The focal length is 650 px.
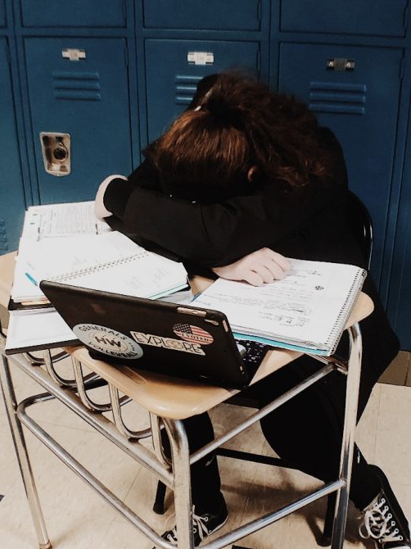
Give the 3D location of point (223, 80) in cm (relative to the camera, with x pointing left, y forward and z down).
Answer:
(-4, 151, -44)

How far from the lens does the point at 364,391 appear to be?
57.6 inches

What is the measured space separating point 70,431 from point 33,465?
18cm

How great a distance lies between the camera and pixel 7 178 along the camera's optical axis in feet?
8.49

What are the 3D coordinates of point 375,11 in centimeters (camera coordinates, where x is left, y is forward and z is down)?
(-51, 200, -79)

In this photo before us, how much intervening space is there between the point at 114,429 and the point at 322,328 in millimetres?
418

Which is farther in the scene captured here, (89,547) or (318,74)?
(318,74)

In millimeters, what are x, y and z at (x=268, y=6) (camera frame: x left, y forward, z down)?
(-200, 2077, -843)

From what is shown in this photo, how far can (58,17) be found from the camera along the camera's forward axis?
2.30m

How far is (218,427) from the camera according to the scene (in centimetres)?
212

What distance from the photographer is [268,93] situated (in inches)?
59.2

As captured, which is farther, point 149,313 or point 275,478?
point 275,478

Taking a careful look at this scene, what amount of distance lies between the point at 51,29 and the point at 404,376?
1768 millimetres

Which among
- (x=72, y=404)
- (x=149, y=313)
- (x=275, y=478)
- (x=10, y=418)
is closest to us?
(x=149, y=313)

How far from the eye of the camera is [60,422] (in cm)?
219

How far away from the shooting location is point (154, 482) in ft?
6.24

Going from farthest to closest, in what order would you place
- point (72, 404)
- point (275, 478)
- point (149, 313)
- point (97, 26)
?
1. point (97, 26)
2. point (275, 478)
3. point (72, 404)
4. point (149, 313)

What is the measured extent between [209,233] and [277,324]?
30cm

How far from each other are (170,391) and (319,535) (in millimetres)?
983

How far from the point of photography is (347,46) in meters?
2.06

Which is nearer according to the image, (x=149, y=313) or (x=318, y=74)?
(x=149, y=313)

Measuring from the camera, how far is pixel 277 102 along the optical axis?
1.50m

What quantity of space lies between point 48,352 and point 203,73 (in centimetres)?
133
